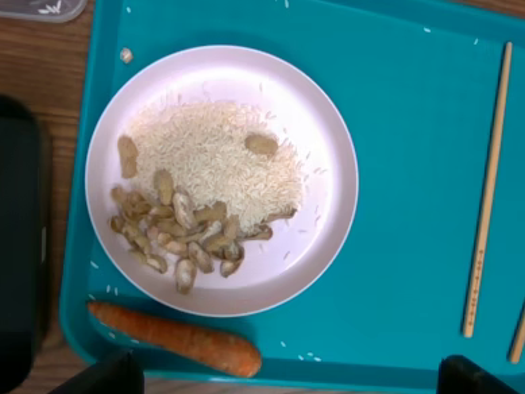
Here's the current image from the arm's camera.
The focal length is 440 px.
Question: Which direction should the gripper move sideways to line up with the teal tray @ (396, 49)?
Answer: right

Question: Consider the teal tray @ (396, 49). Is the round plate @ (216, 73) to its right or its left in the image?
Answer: left

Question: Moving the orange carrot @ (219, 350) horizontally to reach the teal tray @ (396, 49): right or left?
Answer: right

